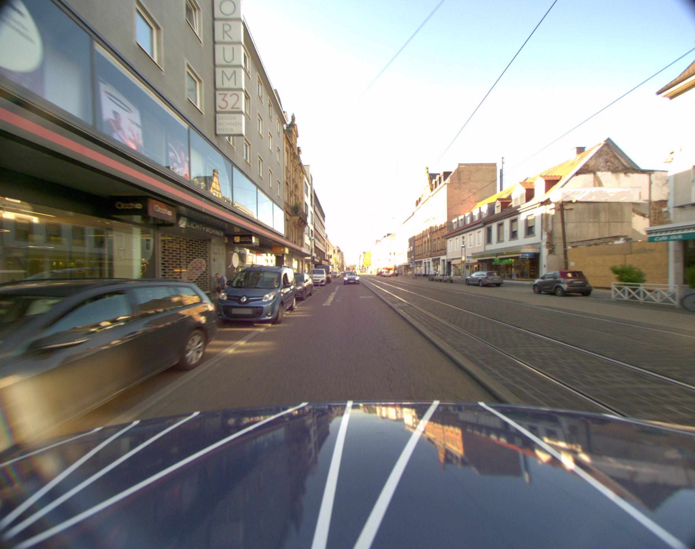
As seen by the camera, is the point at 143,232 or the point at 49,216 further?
the point at 143,232

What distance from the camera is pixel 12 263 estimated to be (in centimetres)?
911

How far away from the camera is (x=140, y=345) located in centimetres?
309

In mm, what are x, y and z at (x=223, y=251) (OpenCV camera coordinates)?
(-6444, -1160, 12959)

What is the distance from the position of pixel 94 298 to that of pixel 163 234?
7598 mm

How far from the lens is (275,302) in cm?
743

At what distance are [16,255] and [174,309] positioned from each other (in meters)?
10.8

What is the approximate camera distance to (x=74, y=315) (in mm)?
2569

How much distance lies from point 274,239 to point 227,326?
9545 millimetres

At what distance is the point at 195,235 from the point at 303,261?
2655cm

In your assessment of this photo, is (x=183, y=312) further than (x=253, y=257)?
No

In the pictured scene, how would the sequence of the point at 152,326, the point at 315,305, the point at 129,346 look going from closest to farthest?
the point at 129,346 → the point at 152,326 → the point at 315,305

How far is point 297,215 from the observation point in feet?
93.5

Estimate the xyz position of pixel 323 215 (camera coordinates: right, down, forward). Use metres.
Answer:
(-6.82, -15.22, 66.33)

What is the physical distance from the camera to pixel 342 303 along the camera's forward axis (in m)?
13.2

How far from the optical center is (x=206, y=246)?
1170 centimetres

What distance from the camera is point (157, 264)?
8.60 meters

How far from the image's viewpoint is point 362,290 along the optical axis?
2082 cm

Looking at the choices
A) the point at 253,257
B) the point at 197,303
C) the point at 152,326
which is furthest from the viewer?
the point at 253,257

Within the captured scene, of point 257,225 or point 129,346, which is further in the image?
point 257,225

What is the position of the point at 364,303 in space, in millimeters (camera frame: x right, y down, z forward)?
(718, 1485, 13198)

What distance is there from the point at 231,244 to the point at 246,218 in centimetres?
162

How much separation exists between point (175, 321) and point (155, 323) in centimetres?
36
